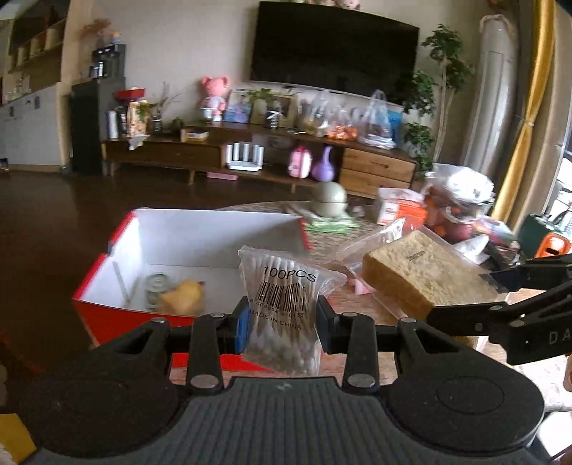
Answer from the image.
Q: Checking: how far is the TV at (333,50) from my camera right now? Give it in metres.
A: 1.485 metres.
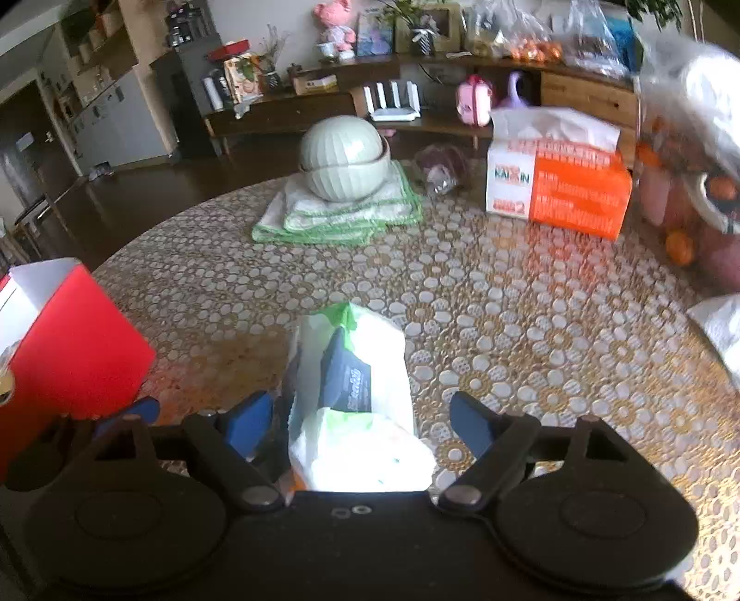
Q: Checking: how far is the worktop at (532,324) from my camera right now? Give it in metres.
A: 0.206 metres.
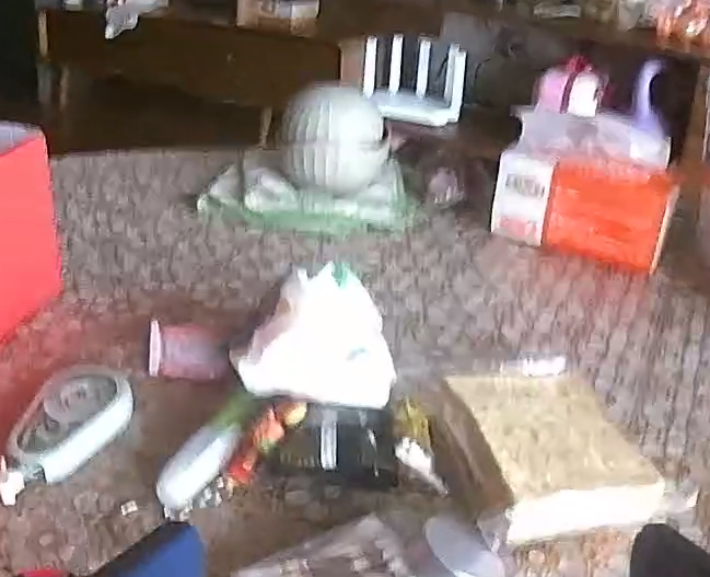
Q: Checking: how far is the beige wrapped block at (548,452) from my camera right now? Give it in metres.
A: 0.344 metres.
